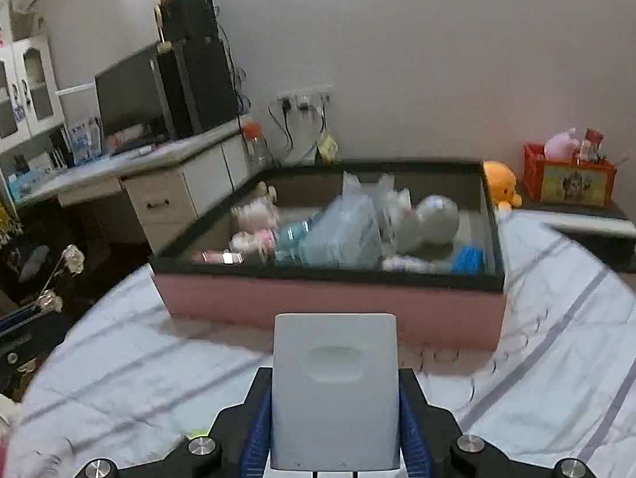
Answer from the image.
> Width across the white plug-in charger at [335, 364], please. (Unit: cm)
3.7 cm
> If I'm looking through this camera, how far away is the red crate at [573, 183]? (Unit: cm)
96.1 cm
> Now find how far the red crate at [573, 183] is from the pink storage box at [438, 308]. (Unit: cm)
111.5 cm
